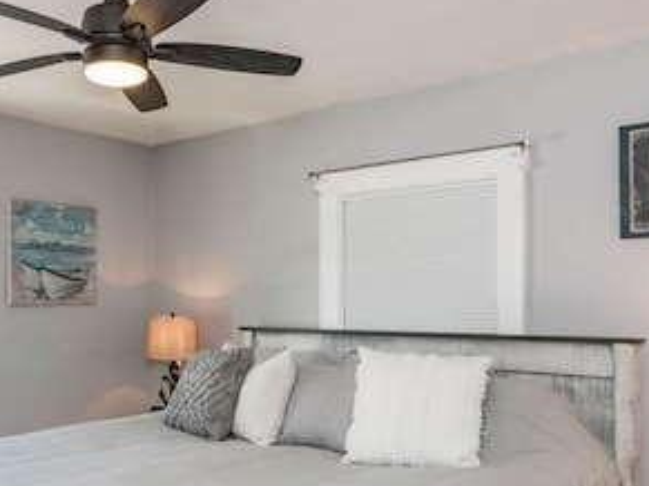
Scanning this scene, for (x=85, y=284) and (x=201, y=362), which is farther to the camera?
(x=85, y=284)

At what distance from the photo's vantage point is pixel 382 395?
2753mm

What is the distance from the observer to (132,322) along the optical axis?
472 centimetres

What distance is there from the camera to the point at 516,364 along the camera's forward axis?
3.18 meters

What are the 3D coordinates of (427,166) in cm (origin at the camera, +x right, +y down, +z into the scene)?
(50, -38, 371)

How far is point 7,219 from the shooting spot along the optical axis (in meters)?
4.00

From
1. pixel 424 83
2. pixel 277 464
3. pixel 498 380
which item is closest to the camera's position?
pixel 277 464

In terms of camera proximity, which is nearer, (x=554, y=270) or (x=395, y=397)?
(x=395, y=397)

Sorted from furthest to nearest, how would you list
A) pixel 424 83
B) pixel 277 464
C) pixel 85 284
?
pixel 85 284 → pixel 424 83 → pixel 277 464

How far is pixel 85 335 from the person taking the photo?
439 centimetres

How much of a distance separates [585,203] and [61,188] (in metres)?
2.98

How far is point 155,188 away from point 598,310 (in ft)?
9.91

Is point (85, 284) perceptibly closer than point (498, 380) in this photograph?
No

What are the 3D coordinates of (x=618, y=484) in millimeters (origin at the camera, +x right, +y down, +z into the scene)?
(1117, 935, 2812)

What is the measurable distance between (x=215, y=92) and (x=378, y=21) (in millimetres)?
1189

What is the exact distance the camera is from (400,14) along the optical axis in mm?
2826

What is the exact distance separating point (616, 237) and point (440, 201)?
842mm

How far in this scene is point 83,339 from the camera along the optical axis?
14.4 feet

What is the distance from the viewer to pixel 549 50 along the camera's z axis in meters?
3.28

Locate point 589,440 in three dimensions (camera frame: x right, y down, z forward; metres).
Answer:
(0.99, 0.76, 2.78)

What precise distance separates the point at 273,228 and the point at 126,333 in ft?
4.21

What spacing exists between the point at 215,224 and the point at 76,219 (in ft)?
2.90

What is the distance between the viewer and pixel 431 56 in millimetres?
3313
